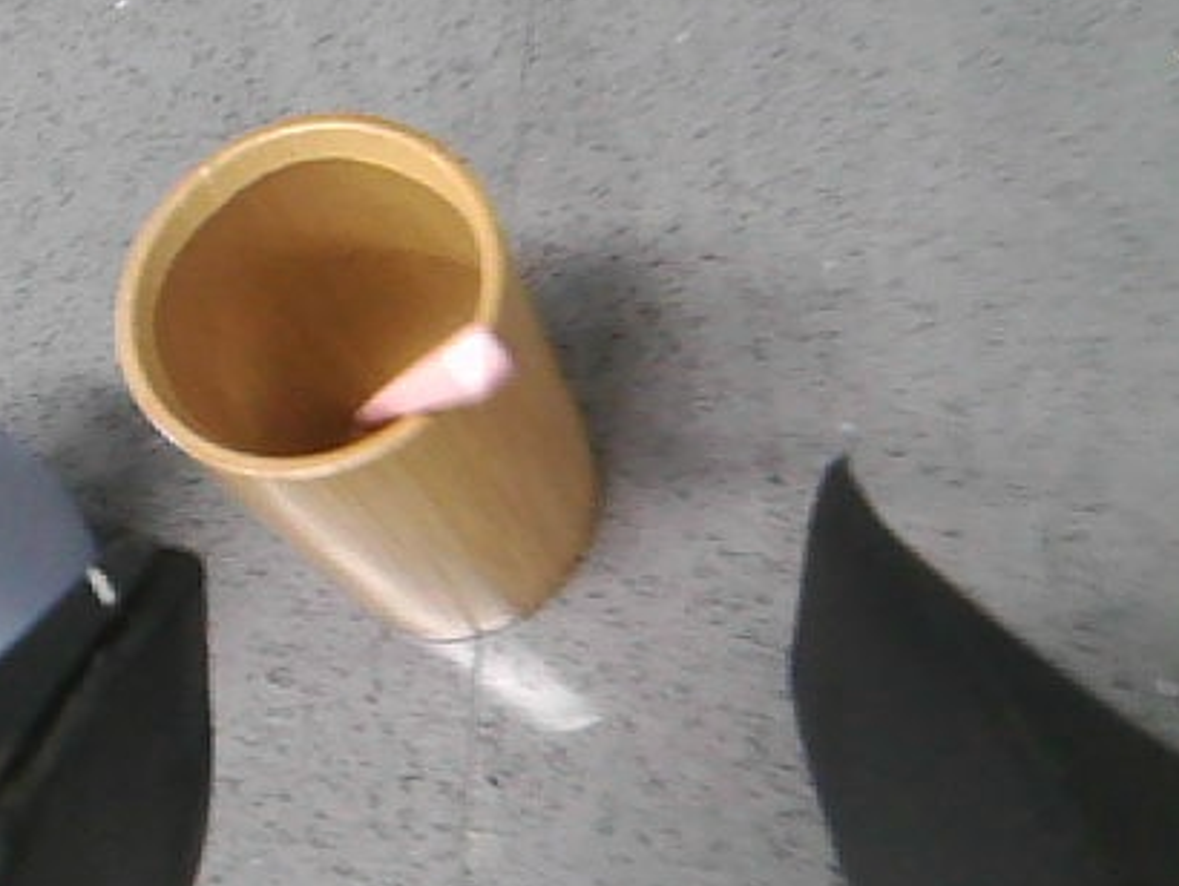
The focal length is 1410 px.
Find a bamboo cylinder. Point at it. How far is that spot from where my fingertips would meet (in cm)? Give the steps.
Where the fingertips would meet: pixel (501, 631), depth ~ 11.7 cm
Bamboo cylinder: pixel (332, 245), depth ~ 33.6 cm
Ahead = object depth - fingertip depth = 33.6 - 11.7 = 21.9 cm
Right of the fingertips ~ -3.5 cm
Down from the fingertips ~ -3.1 cm
Straight-line distance = sqrt(ahead**2 + right**2 + down**2) = sqrt(21.9**2 + (-3.5)**2 + (-3.1)**2) = 22.4 cm
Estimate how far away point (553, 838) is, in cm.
34.7
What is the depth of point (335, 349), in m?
0.37
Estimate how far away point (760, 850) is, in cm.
33.5
